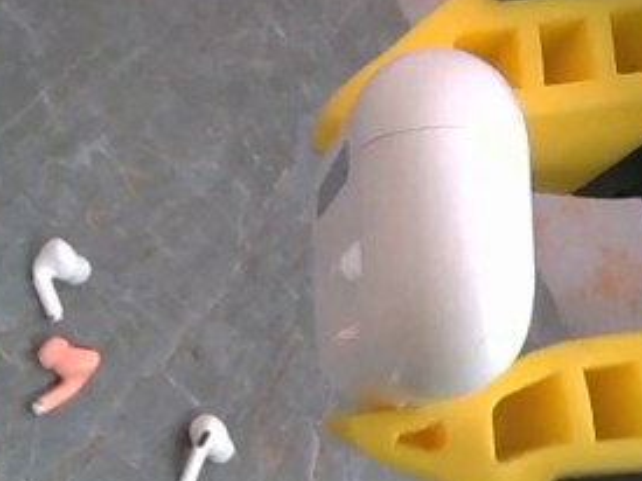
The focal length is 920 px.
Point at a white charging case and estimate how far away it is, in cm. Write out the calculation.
Pixel: (423, 229)
Opposite edges: (423, 52), (423, 400)
Size in pixels = 400 − 52 = 348 px
Actual size ≈ 4.2 cm
Distance = focal length × actual size ÷ size in pixels = 920 × 4.2 ÷ 348 = 11.1 cm
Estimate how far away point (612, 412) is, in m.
0.136
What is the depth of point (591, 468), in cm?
12.8
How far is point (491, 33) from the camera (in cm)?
14.7
